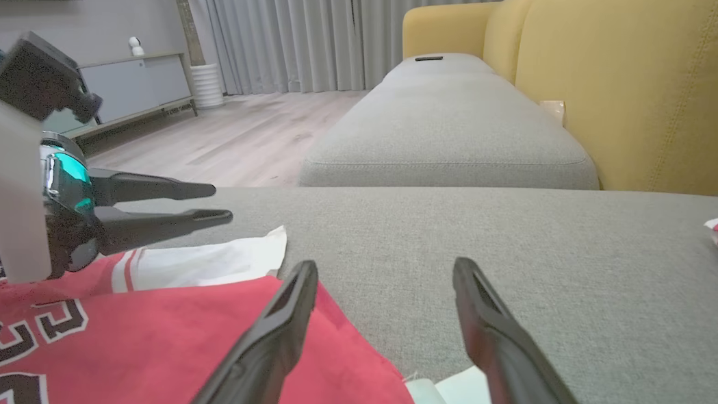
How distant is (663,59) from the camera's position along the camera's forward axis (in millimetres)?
447

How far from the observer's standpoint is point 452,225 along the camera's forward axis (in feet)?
0.951

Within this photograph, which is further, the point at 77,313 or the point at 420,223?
the point at 420,223

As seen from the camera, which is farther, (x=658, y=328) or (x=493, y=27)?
(x=493, y=27)

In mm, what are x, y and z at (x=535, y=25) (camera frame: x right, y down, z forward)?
(604, -602, 1174)

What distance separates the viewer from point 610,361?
0.156m

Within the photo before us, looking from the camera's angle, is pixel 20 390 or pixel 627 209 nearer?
pixel 20 390

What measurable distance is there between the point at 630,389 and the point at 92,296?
0.291 metres

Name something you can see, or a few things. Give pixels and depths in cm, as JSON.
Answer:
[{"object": "red hem", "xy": [146, 352], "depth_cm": 15.4}]

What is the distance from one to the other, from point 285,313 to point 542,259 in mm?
215

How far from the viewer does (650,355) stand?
0.157m

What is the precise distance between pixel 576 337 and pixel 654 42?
0.523 m

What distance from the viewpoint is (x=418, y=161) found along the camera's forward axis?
0.597 m

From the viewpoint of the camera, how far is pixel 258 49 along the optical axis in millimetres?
3850

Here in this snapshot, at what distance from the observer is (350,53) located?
366.3cm

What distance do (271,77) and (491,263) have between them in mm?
4106

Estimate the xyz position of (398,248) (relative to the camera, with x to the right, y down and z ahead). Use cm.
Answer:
(3.1, 3.7, 26.3)

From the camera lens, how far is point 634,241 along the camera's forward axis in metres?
0.250
